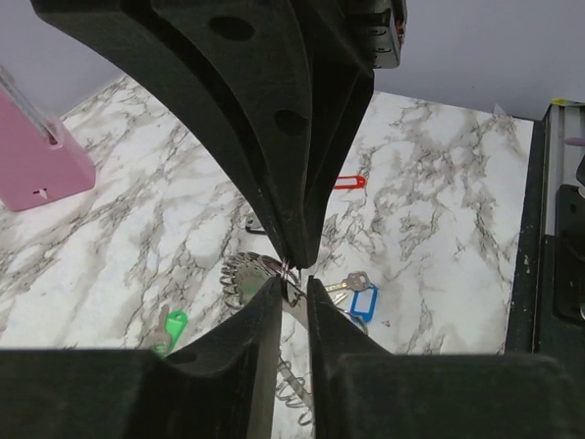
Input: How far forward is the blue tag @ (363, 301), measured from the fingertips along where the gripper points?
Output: 119 millimeters.
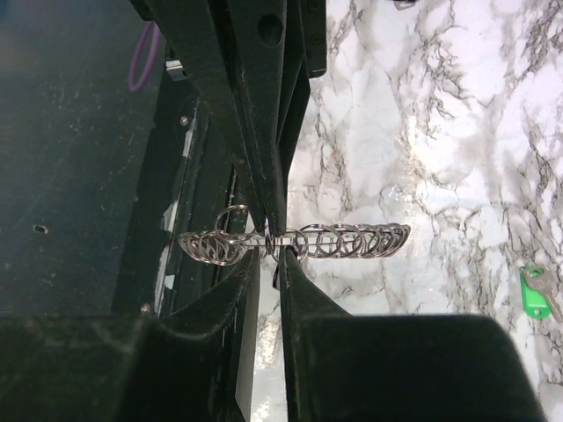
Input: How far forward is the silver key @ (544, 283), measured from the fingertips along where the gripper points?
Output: 75 millimeters.
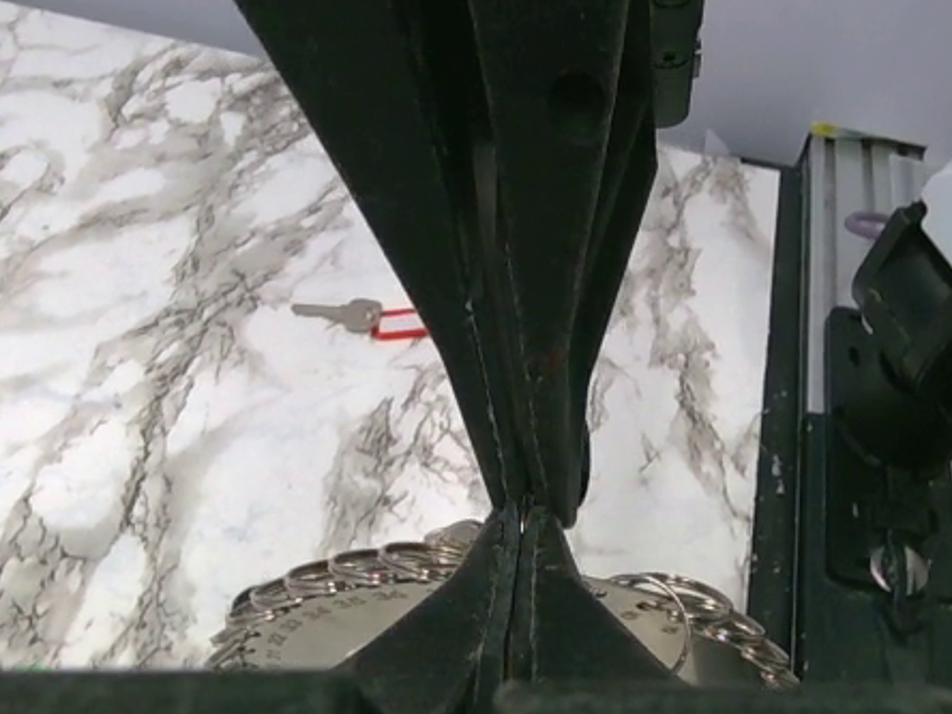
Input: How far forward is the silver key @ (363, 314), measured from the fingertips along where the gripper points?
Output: 292 millimeters.
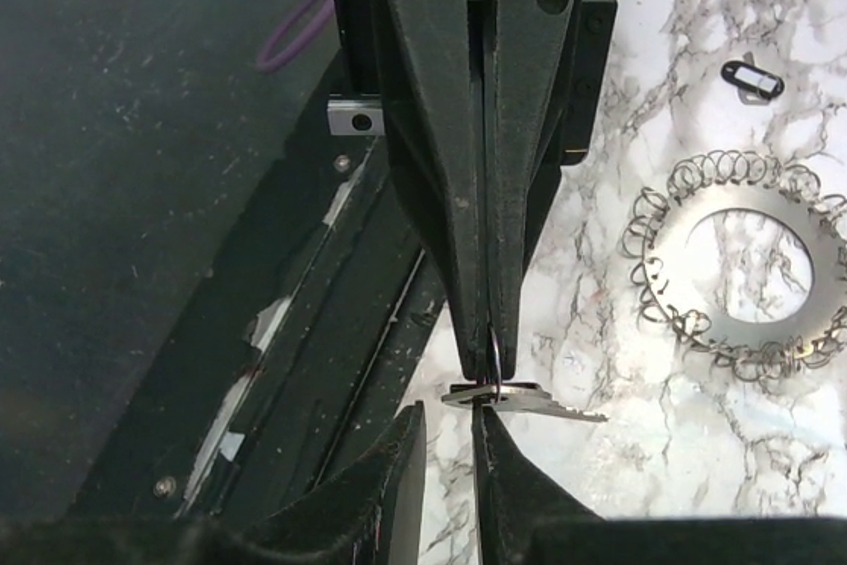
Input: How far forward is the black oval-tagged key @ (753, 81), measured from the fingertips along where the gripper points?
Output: 361 millimeters.
